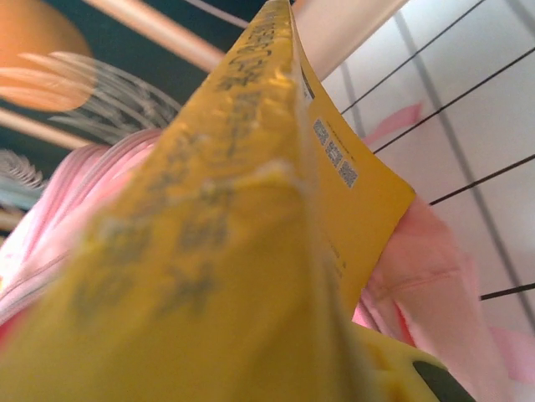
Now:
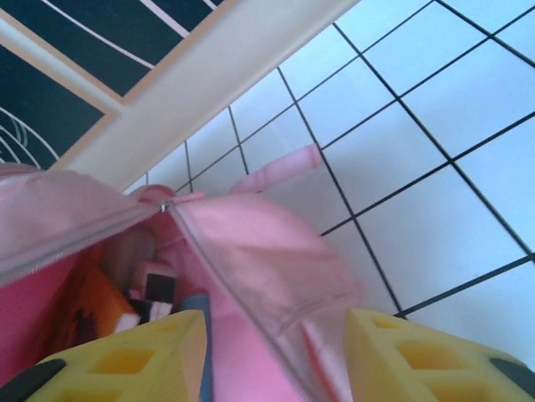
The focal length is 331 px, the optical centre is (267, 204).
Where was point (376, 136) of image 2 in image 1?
[512, 90]
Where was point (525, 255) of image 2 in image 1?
out of view
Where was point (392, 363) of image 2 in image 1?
on the gripper
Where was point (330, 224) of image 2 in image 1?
[448, 188]
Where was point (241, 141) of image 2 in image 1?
[357, 99]
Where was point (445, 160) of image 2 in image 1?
out of view
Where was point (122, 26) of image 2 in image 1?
out of view
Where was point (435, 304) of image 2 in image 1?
out of view
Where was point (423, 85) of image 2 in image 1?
out of view
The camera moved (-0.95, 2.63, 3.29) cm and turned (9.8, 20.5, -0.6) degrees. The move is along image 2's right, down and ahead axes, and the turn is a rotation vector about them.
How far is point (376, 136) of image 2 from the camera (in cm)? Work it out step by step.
In image 1: (512, 90)
Lens distortion: small
Without the rotation = (512, 90) rotated by (-9.8, -20.5, 0.6) degrees = (357, 165)
Disparity in y = 165 - 136 = 29 px
Pixels from centre = 165 - 204 = -39 px
Depth = (focal length * move down - pixels from centre * move ahead) / disparity = (331 * 2.63 - (-39) * 3.29) / 29 = (870.53 - (-128.31)) / 29 = 998.84 / 29 = 34.4 cm
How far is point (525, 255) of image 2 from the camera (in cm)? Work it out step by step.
In image 1: out of view, so can't triangulate
Depth ≈ 23.4 cm
